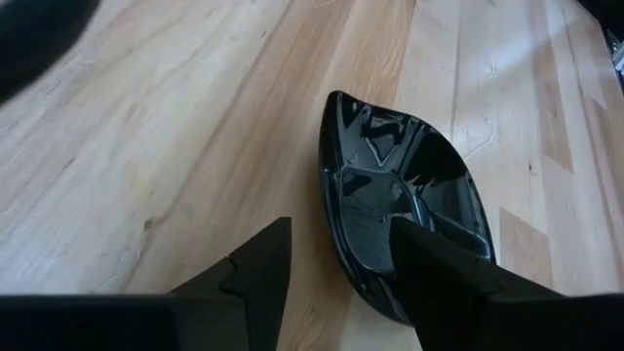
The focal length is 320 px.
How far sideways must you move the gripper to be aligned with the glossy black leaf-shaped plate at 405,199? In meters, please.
Approximately 0.027 m to the right.

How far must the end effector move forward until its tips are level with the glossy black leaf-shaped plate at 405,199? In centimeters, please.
The glossy black leaf-shaped plate at 405,199 is 2.4 cm ahead.

